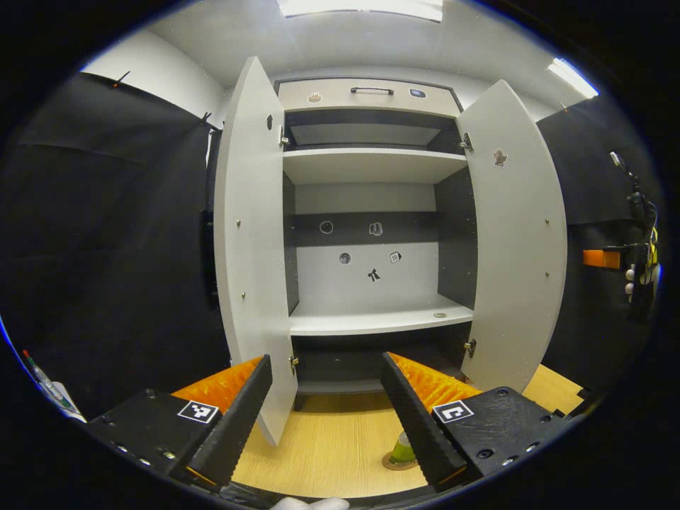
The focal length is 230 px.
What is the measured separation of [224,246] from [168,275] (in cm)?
78.2

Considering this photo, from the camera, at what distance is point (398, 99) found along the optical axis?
0.441 m

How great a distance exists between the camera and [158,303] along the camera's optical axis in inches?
26.16

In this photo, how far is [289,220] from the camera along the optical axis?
0.615 m

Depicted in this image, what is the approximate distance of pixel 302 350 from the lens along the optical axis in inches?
28.23

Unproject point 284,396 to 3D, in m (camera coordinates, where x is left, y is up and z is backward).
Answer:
(0.106, -0.310, -0.354)

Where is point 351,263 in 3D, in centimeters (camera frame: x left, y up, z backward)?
(-3.7, -3.0, -73.5)

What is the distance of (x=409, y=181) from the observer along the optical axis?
0.692m

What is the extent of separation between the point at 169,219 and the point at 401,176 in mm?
895

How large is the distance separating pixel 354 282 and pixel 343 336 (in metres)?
0.215

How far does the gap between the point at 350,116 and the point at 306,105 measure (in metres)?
0.123

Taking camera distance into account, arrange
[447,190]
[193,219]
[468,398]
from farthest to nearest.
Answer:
1. [193,219]
2. [447,190]
3. [468,398]

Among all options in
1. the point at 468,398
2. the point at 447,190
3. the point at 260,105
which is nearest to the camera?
the point at 468,398

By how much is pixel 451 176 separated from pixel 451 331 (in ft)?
1.729

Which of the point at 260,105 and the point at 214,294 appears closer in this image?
the point at 260,105

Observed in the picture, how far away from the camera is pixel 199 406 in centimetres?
6.4

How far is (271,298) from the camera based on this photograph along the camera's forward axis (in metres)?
0.366

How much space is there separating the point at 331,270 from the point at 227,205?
0.540 meters

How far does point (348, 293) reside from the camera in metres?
0.747

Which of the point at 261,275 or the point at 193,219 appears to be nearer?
the point at 261,275

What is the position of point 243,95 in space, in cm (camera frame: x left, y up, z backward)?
(12.5, 24.2, -20.9)

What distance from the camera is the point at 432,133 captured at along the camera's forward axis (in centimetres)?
57.9
